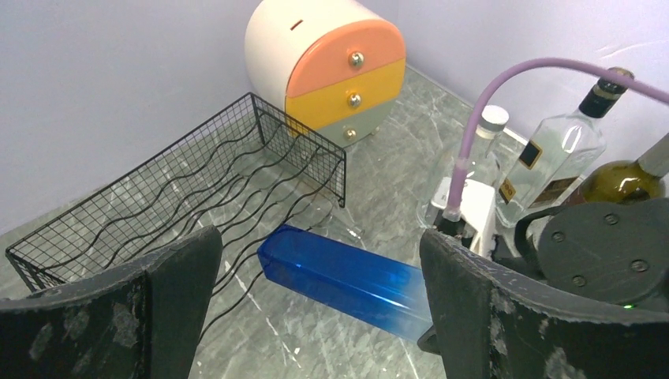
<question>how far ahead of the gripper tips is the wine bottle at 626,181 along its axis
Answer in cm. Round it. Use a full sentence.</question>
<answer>The fingertips would come level with the wine bottle at 626,181 after a forward move of 17 cm.</answer>
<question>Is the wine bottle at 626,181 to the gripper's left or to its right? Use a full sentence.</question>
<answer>Relative to the end effector, the wine bottle at 626,181 falls on the right.</answer>
